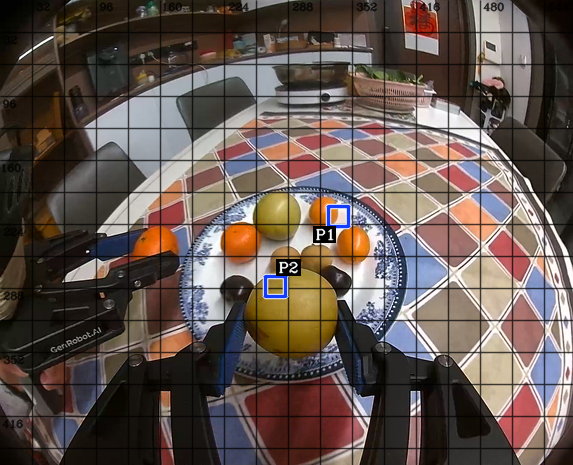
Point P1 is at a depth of 24 cm.
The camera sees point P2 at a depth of 11 cm.
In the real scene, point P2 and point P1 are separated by 16 cm, point to point.
